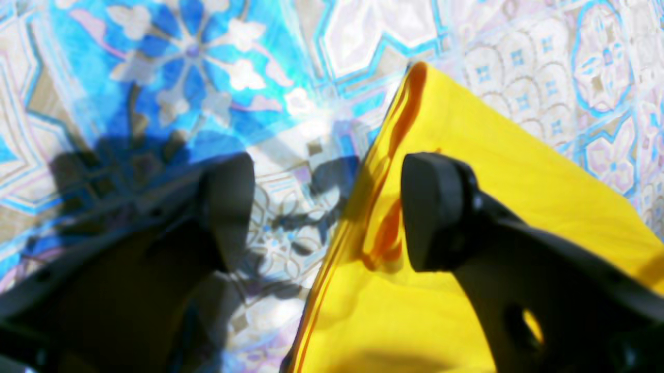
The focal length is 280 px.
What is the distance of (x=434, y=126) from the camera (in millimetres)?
154

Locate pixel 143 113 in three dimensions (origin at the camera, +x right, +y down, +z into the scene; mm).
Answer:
(-80, -31, 116)

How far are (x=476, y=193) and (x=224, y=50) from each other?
115mm

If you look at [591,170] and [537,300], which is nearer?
[537,300]

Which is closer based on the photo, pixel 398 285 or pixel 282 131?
pixel 282 131

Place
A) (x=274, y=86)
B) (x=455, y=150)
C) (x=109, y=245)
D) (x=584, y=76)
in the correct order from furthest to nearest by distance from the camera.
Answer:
(x=584, y=76), (x=455, y=150), (x=274, y=86), (x=109, y=245)

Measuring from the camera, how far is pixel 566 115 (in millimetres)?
199

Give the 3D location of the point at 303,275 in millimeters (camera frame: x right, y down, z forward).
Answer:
(-18, 45, 147)

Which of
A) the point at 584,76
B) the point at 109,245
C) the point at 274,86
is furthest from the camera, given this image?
the point at 584,76

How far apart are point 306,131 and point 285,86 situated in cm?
2.3

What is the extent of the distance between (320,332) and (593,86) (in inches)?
10.11

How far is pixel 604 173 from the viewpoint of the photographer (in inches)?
8.70

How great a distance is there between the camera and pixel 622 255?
0.228 metres

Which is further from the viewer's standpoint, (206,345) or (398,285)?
(398,285)

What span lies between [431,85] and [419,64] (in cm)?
1.4

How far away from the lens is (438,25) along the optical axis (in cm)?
15.5

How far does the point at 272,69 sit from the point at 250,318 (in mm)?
122

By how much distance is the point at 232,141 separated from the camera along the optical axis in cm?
12.7

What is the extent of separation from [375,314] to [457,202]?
0.108 metres

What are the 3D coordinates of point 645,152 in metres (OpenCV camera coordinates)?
(0.266, -0.032, 0.239)

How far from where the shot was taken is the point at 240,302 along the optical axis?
0.139 meters

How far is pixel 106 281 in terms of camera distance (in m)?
0.057

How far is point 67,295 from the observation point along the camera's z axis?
0.050 metres
